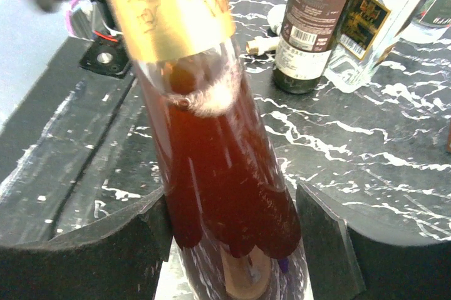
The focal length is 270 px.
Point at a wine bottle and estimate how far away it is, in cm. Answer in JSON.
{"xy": [312, 18], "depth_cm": 28.2}
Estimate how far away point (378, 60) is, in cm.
35.9
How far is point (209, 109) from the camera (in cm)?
9.0
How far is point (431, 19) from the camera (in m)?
0.423
